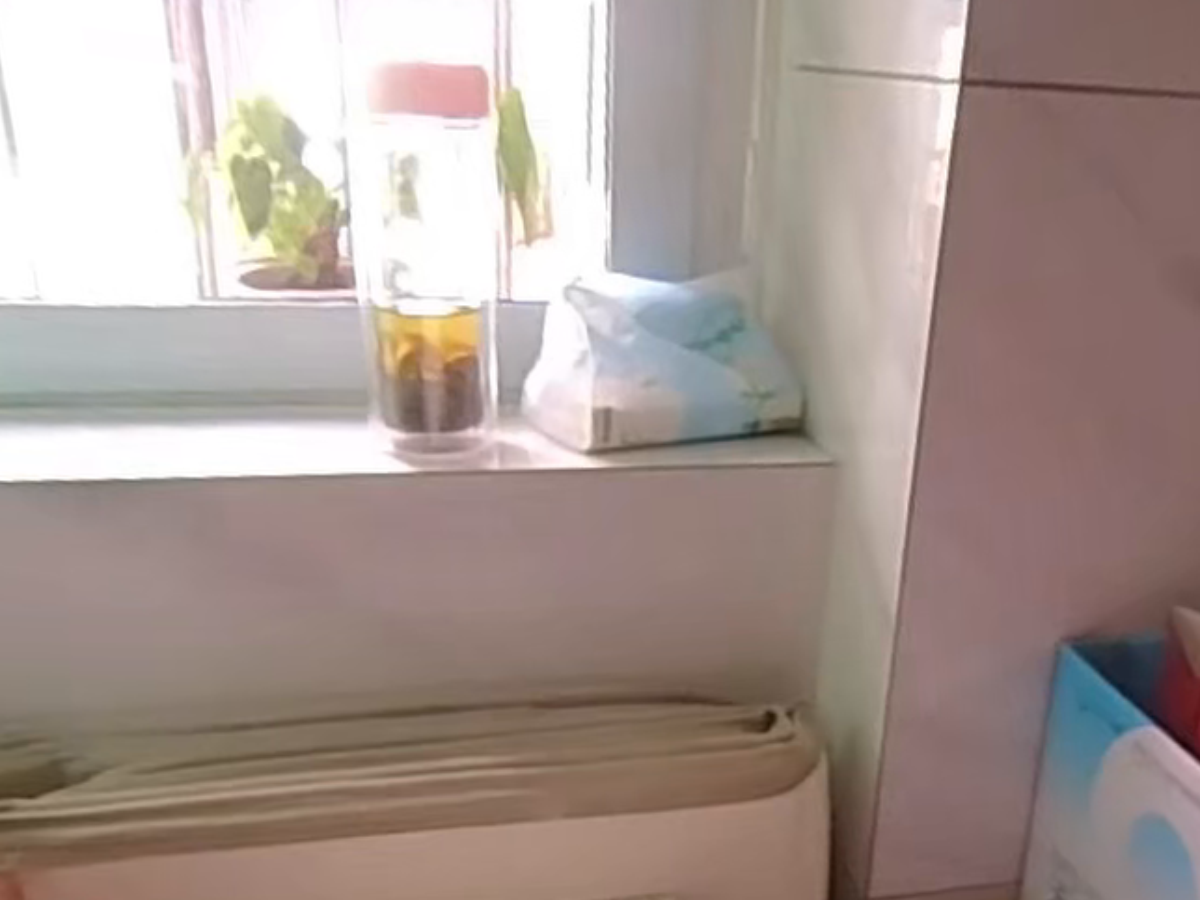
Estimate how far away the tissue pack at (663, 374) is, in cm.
71.3
